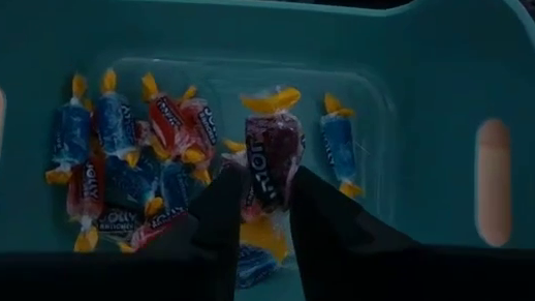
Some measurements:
Along the gripper's pointing direction, would the teal bin seen at (433, 63) lie beyond a 0.03 meters advance? Answer yes or no.
yes
What direction, left or right, puts the gripper in line with the teal bin seen at (433, 63)?
right
Determine the vertical component, in the gripper camera image, of the teal bin seen at (433, 63)'s offset from the gripper's pointing line. [metres]
up 0.028 meters
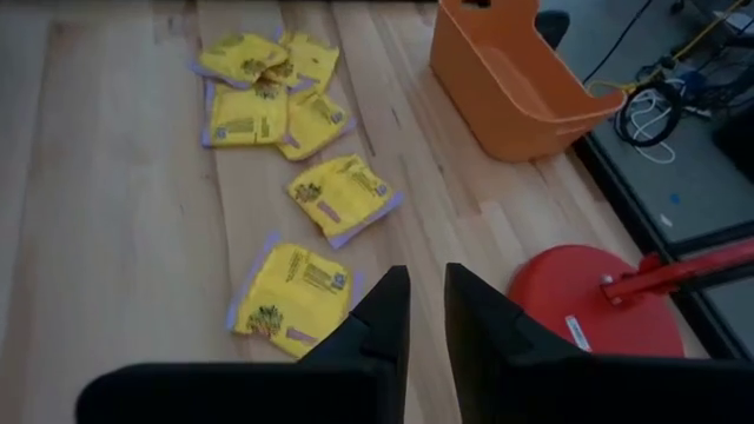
Along the gripper's pointing direction, would the candy packet seen at (247, 112) lie beyond a 0.12 meters advance? Answer yes or no.
yes
What direction, left or right, puts the gripper in line with the candy packet seen at (247, 112)?
left
Determine the vertical component, in the gripper camera image, of the candy packet seen at (247, 112)'s offset from the gripper's pointing line. [metres]
up 0.019 meters
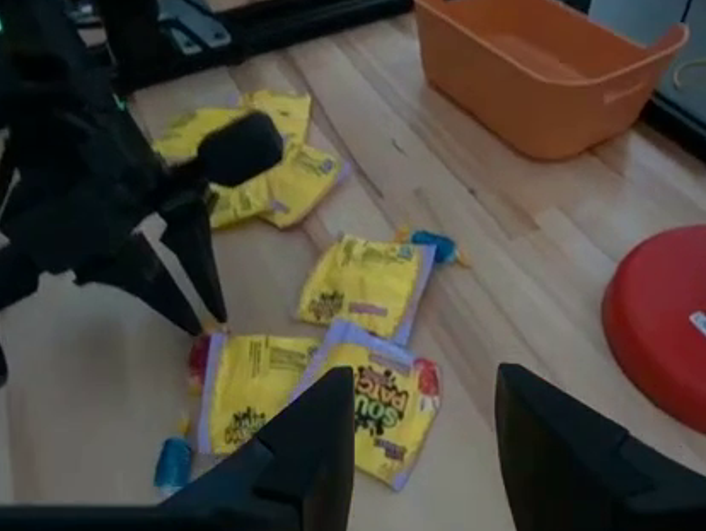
Along the gripper's pointing direction, would the colourful packet seen at (398, 388) lie beyond a 0.3 meters advance? Answer yes or no.
no
Determine the vertical component, in the gripper camera image, of the colourful packet seen at (398, 388)'s offset from the gripper's pointing line. [metres]
down 0.106 meters
